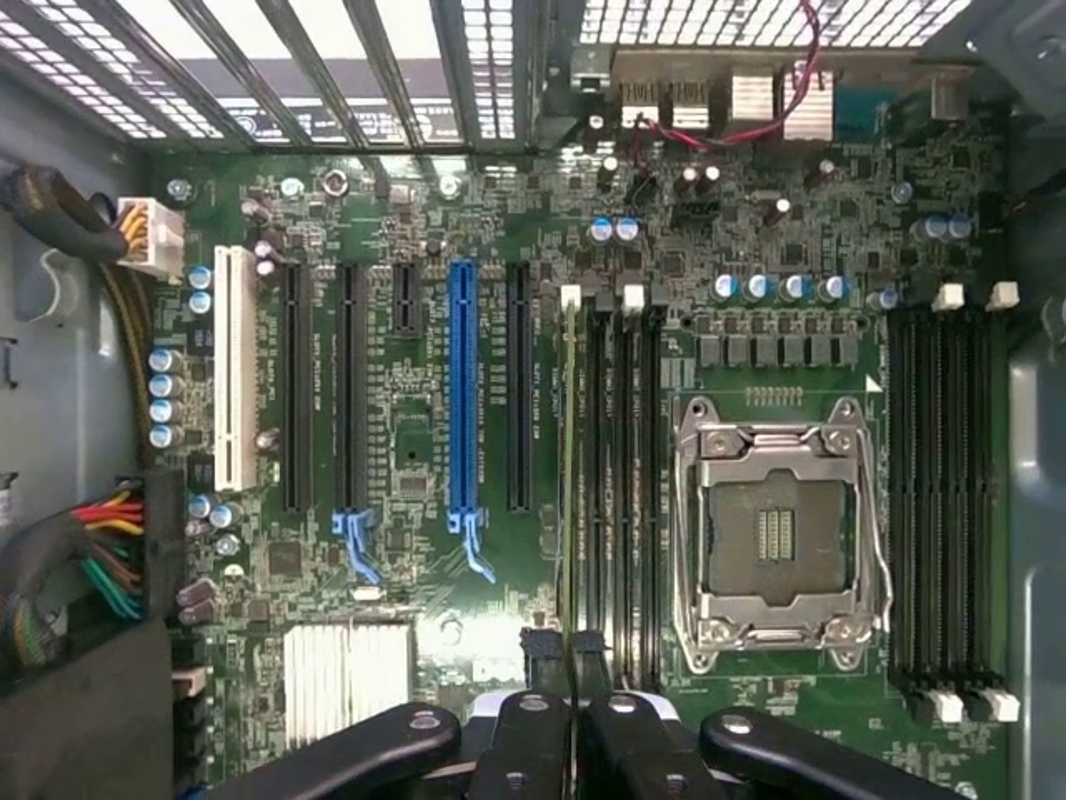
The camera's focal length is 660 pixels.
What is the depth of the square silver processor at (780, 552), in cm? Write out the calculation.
Physical size ≈ 8.3 cm
Opposite edges: (778, 423), (783, 648)
Apparent size = √((783 - 778)² + (648 - 423)²) = 225 px
Depth = focal length × physical size / apparent size = 660 × 8.3 / 225 = 24.3 cm
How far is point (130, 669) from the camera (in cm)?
19.8
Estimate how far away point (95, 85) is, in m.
0.192
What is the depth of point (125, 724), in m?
0.195
